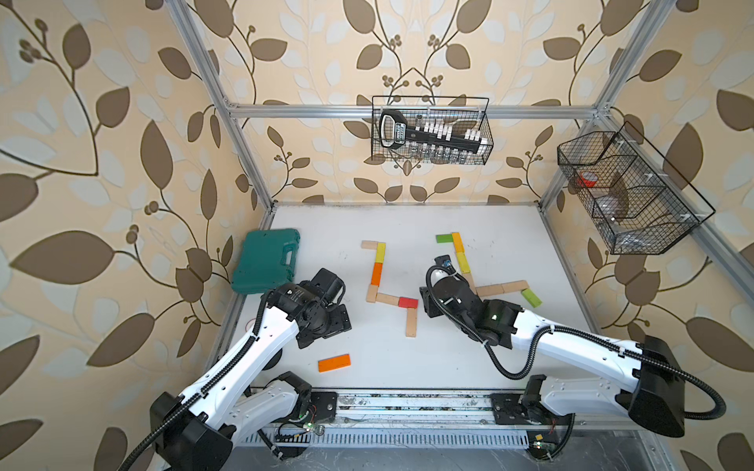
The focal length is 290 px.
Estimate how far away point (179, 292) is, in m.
0.754
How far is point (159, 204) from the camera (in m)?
0.692
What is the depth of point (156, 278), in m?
0.681
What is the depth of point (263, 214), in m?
1.256
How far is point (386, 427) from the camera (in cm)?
72.8
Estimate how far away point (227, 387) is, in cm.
41.8
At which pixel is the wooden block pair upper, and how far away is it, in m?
(384, 298), 0.945 m
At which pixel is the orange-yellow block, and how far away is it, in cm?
(457, 238), 110.1 cm
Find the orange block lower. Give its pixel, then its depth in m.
(343, 361), 0.830 m
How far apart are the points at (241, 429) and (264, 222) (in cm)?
88.8
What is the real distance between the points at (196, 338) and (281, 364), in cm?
25.2
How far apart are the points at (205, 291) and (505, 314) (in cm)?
82.3
